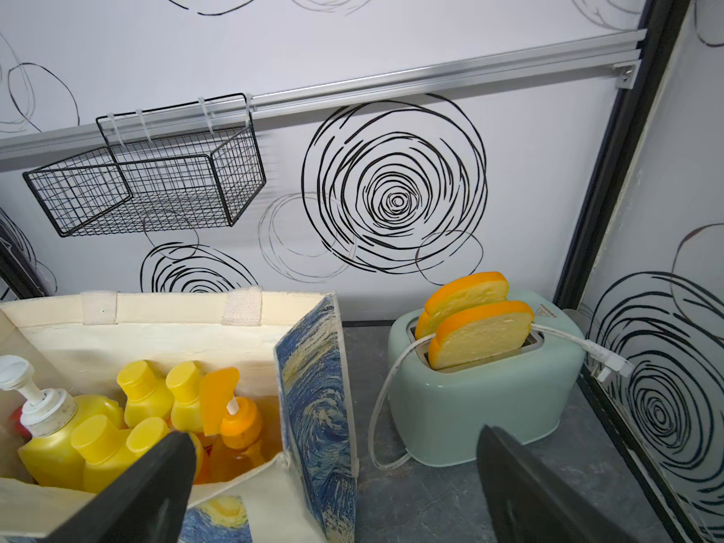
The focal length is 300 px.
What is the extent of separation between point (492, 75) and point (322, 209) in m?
0.317

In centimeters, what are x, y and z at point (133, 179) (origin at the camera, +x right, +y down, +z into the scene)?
(-41.2, -15.5, 51.0)

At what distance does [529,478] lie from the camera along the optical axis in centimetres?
7.6

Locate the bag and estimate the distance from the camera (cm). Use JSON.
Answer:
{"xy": [313, 375], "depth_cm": 26.9}

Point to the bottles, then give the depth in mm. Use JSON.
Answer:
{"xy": [97, 441], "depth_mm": 229}

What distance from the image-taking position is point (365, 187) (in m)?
0.540

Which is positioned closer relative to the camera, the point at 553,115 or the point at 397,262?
the point at 553,115

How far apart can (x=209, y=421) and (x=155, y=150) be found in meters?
0.473

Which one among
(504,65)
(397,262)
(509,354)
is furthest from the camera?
(397,262)

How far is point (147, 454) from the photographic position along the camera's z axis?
0.250ft

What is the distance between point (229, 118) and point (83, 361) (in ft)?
1.166

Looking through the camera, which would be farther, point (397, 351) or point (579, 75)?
point (579, 75)

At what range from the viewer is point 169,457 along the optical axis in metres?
0.077

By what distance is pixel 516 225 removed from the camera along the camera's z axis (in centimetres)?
55.8

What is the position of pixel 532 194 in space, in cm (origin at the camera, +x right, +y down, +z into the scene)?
(27.8, -11.8, 52.9)

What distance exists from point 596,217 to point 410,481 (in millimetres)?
466

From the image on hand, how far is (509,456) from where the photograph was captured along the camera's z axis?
83 millimetres

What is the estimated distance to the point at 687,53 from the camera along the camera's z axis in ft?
1.268

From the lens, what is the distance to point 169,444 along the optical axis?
0.080 metres
